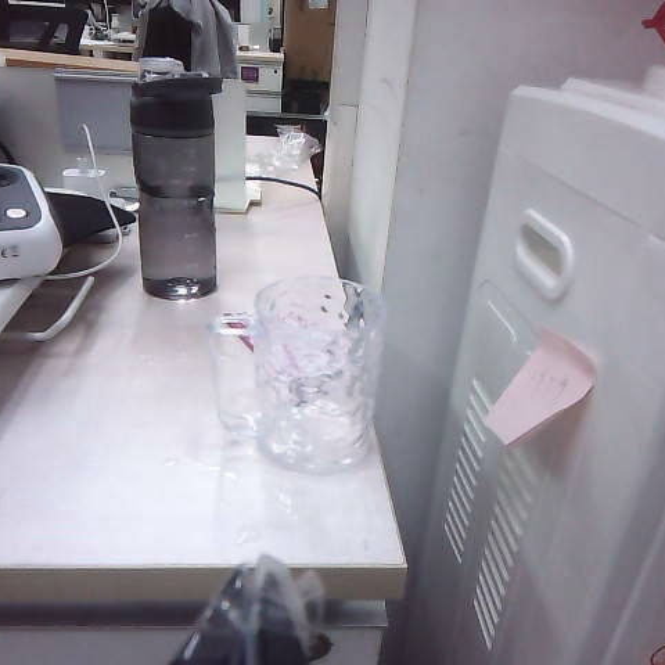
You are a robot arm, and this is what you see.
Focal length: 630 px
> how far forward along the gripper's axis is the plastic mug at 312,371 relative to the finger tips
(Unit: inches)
9.0 inches.
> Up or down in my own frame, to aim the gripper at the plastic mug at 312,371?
Down.
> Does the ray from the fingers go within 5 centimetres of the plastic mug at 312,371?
Nope.
